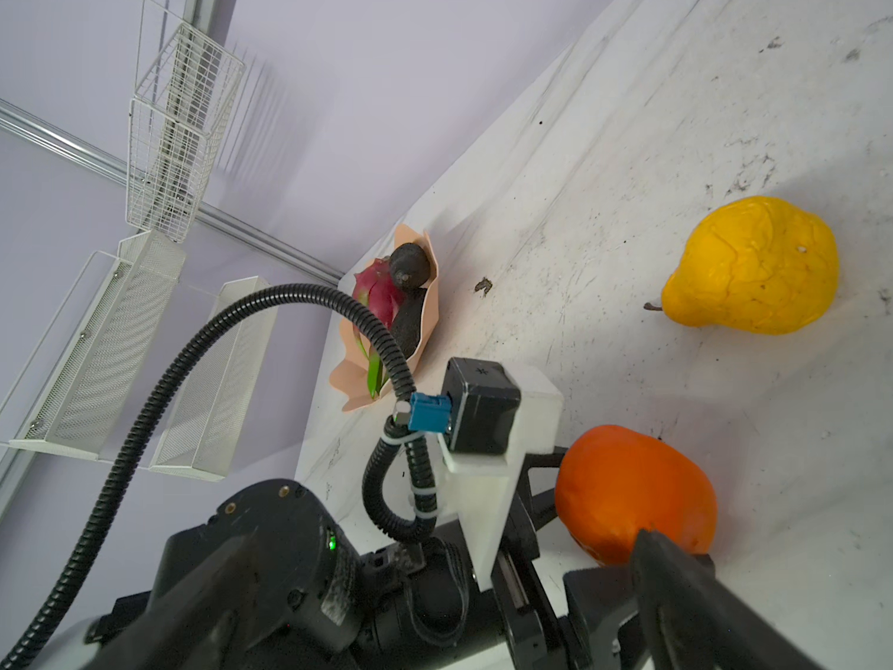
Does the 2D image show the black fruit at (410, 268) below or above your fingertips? above
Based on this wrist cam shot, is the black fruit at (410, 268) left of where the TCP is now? yes
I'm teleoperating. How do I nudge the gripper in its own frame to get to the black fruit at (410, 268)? 40 mm to the left / 63 mm down / 400 mm forward
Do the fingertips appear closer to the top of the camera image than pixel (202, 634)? yes
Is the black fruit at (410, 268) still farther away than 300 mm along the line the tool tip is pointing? yes
